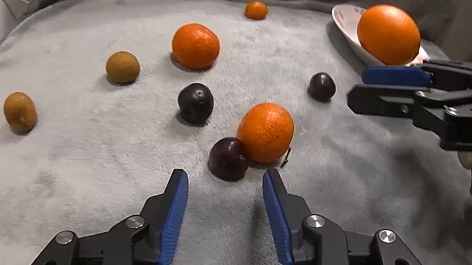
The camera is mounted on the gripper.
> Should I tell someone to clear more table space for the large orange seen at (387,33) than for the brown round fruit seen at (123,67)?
yes
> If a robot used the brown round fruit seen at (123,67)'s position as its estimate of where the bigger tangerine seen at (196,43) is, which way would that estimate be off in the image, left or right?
left
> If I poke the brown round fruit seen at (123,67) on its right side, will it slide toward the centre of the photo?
no
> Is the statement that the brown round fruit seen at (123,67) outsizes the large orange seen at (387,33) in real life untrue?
yes
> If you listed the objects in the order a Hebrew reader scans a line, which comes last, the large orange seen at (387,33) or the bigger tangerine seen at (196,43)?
the bigger tangerine
